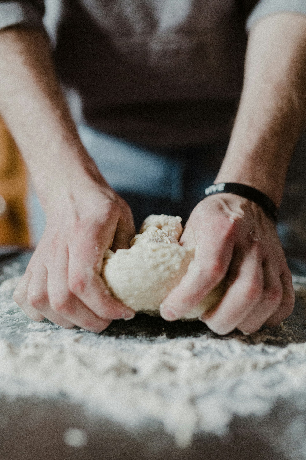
What is the real-world size of the black bracelet at its longest? I need it in centimeters.
Answer: Somewhere around 7.0 centimeters.
Determine whether the raw dough is wider than 5 centimeters.
Answer: yep
What's the spatial distance between the black bracelet at (247, 195) and the raw dough at (153, 268)? I need it in centimeters.
Answer: roughly 13.3 centimeters
